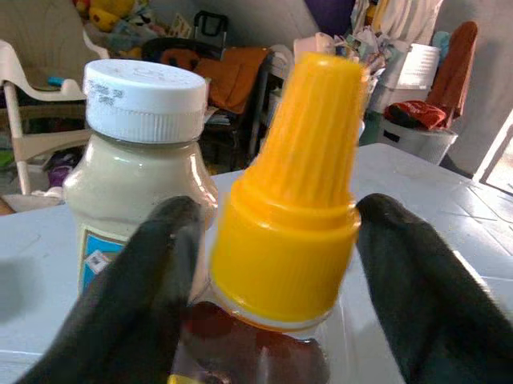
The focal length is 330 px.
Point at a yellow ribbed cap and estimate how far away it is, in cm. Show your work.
Location: (289, 223)
Edges: (259, 317), (342, 59)
Size in the image = sqrt((342 - 259)**2 + (317 - 59)**2) = 271 px
Actual size ~ 5.4 cm
Depth = focal length * actual size / size in the image = 330 * 5.4 / 271 = 6.6 cm
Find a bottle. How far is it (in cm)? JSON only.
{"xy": [141, 160], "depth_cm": 11.0}
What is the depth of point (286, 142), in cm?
6.1
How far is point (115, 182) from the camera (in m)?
0.112
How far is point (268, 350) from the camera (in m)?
0.075
